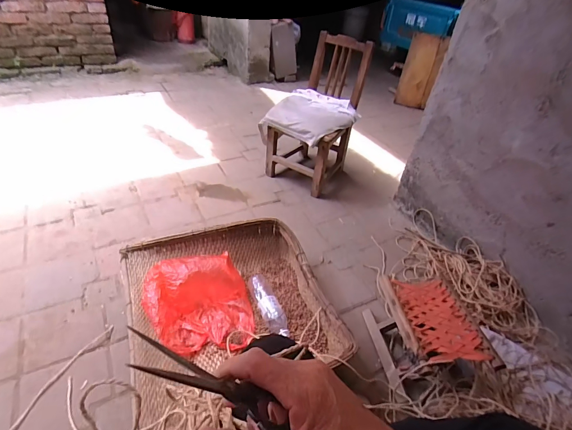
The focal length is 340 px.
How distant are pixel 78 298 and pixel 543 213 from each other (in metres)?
1.521

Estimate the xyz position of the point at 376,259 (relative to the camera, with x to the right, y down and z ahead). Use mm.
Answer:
(365, 177, 1365)

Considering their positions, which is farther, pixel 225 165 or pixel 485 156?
pixel 225 165

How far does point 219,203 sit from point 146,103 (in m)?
1.312

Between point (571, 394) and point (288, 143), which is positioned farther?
point (288, 143)

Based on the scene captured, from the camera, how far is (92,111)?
2.240 m

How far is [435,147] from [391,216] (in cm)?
41.3

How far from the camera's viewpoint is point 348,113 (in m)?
1.616

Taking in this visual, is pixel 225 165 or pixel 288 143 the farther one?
pixel 288 143

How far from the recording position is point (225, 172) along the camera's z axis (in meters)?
1.754

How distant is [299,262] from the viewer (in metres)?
1.151

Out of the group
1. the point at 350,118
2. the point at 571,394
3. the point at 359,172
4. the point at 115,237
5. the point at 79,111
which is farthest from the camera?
the point at 79,111

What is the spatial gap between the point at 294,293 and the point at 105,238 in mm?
745

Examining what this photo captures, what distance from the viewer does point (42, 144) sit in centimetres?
183.1

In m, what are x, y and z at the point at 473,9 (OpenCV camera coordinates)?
(0.617, -0.674, 1.117)

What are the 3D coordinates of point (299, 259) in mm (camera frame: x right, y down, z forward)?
(45, 152, 1156)

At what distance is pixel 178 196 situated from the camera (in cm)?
154.9

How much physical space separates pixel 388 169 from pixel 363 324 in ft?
3.770

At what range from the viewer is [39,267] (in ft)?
3.772

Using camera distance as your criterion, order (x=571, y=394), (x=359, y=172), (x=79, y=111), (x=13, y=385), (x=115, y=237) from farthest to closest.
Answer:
(x=79, y=111) → (x=359, y=172) → (x=115, y=237) → (x=571, y=394) → (x=13, y=385)

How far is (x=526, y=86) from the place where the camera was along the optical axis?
3.393ft

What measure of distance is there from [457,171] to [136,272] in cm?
123.0

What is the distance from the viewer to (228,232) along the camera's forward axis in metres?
1.186
